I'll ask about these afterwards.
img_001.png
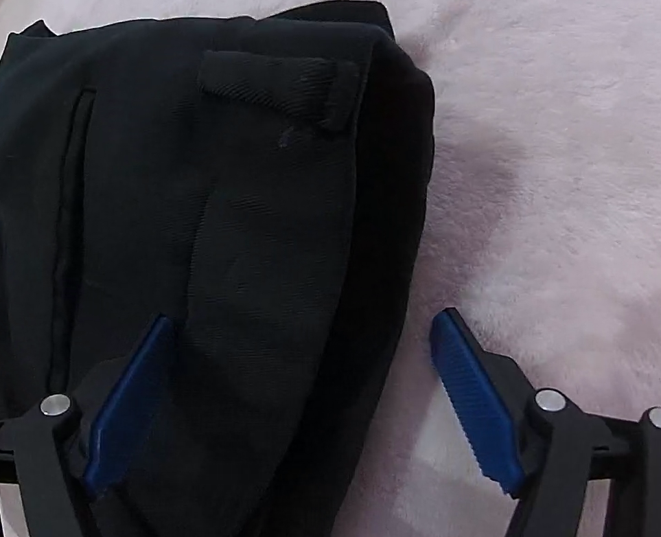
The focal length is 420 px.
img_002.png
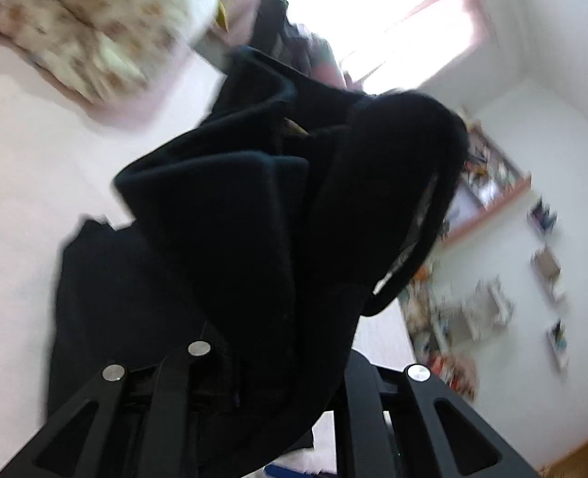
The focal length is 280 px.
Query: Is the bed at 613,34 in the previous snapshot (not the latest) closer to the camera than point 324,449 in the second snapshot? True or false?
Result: True
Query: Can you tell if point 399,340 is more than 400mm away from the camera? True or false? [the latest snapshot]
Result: True
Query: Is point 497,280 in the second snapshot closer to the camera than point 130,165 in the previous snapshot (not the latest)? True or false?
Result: False
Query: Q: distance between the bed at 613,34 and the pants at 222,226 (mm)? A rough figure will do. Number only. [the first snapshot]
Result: 135
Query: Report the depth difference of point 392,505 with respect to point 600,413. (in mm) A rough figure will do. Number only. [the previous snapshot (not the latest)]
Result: 30
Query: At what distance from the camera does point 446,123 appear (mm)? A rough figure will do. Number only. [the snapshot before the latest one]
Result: 125
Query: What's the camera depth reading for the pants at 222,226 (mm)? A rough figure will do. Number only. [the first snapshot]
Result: 110
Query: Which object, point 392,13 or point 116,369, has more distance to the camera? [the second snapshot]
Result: point 392,13
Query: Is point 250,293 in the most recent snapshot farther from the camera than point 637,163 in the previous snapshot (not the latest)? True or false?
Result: False
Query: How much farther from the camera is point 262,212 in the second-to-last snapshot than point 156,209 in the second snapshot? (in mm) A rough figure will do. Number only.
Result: 52
